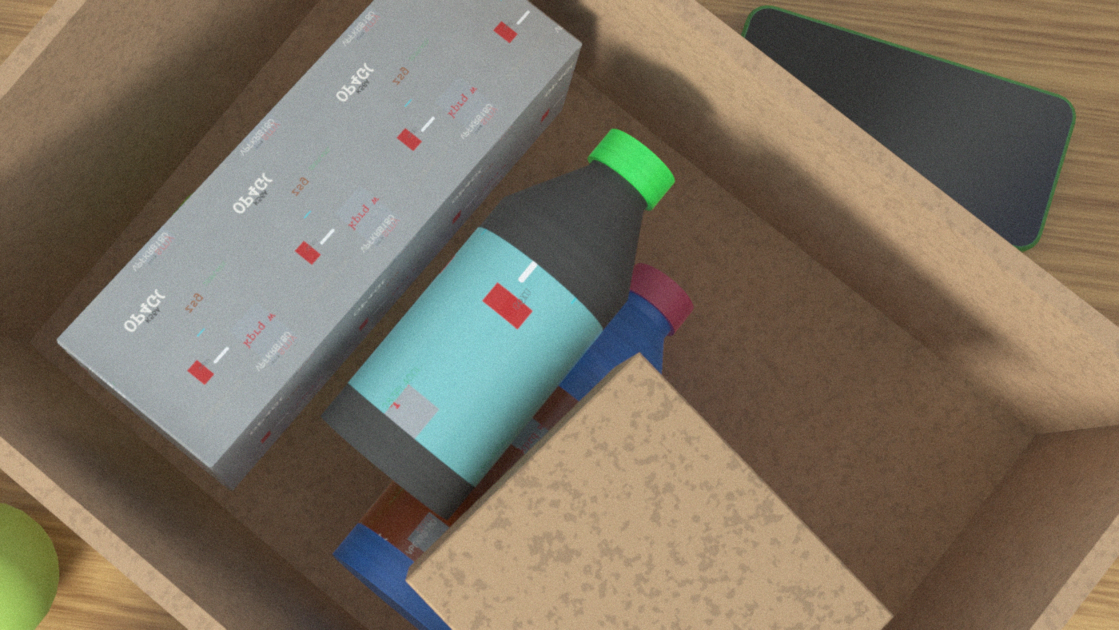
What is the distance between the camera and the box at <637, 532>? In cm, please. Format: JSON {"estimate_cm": 46.6}
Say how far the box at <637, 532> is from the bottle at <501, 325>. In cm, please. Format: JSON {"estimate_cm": 8.4}
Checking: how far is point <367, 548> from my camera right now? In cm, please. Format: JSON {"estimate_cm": 53.6}
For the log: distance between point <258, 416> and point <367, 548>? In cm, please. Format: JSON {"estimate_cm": 7.1}
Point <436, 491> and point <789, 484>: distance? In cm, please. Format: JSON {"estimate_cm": 19.5}
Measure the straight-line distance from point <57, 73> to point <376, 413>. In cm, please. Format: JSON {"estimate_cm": 16.1}
